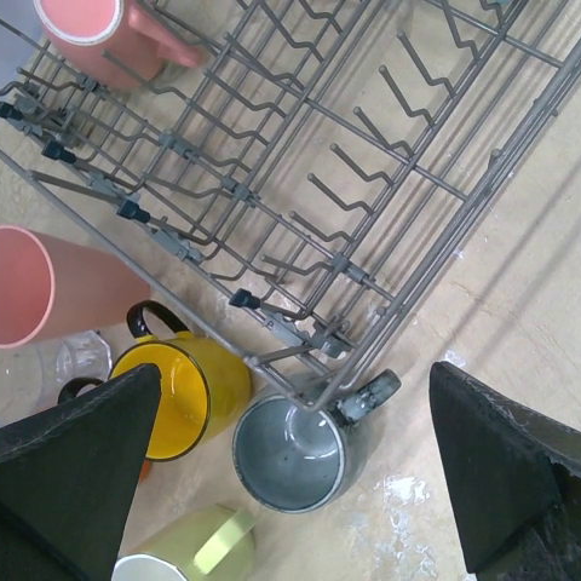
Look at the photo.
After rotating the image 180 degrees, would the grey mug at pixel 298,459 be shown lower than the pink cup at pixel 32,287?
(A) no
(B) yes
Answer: A
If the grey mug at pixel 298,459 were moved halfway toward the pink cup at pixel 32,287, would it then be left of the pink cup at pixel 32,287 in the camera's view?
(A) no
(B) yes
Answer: A
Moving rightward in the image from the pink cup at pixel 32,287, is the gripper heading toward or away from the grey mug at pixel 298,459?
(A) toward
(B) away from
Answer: A
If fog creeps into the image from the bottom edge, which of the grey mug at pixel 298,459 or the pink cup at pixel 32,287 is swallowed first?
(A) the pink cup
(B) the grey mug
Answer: B
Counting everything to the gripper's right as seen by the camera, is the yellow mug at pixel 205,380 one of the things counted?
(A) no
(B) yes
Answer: A
